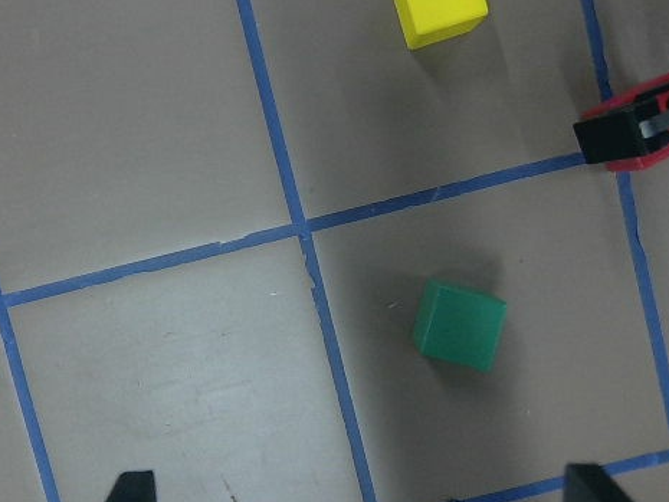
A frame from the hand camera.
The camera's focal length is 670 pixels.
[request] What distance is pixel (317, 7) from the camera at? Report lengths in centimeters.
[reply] 48.7 centimeters
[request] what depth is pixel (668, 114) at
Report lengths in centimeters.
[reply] 36.1 centimeters
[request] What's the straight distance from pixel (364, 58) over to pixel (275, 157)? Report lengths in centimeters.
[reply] 9.9 centimeters
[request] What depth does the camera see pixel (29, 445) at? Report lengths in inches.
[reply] 20.2 inches
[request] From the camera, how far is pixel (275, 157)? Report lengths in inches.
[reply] 19.6 inches
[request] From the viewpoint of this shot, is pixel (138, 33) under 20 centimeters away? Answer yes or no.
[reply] no
